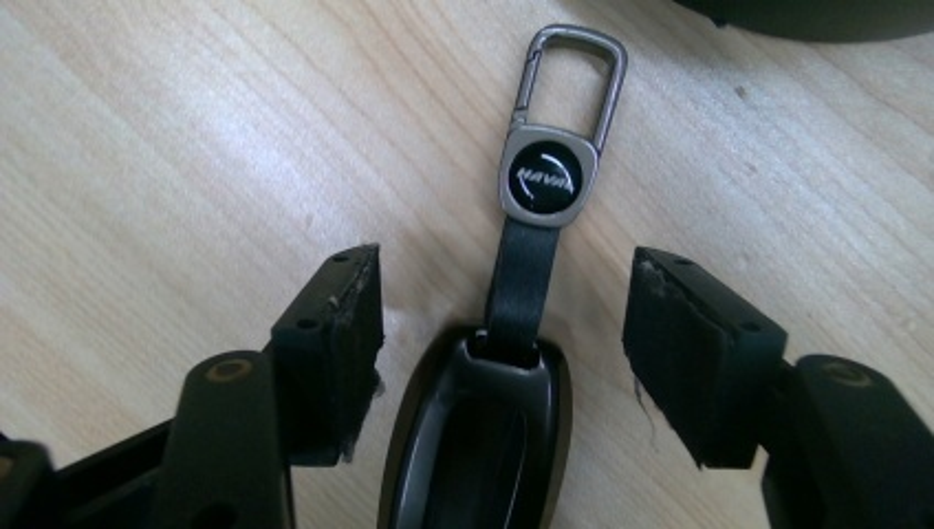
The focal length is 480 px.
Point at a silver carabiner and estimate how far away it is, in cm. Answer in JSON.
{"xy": [549, 162], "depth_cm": 10.1}
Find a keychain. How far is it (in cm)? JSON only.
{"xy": [481, 435], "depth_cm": 10.5}
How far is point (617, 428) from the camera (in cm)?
12.2
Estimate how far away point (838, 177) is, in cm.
10.7
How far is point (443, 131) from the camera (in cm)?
11.0
